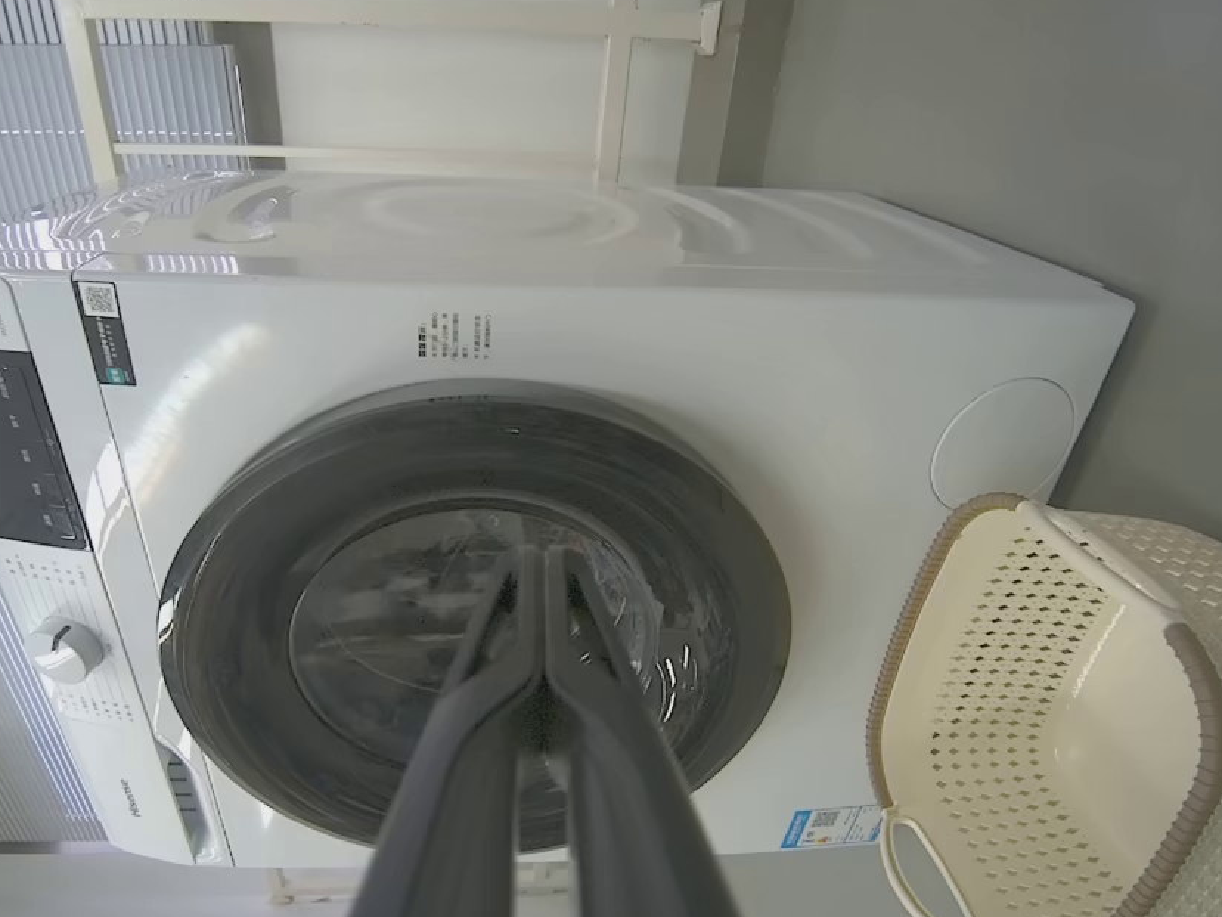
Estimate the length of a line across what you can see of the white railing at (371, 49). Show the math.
Real size ≈ 86.3 cm
Edges: (65, 49), (715, 49)
Apparent size = 715 - 65 = 650 px
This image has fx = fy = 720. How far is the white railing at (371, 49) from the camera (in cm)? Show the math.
Depth = focal length × real size / apparent size = 720 × 86.3 / 650 = 95.6 cm
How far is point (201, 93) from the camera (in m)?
1.029
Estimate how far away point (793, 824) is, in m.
0.677
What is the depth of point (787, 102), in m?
0.907
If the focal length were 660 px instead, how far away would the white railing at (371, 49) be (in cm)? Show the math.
Depth = focal length × real size / apparent size = 660 × 86.3 / 650 = 87.6 cm
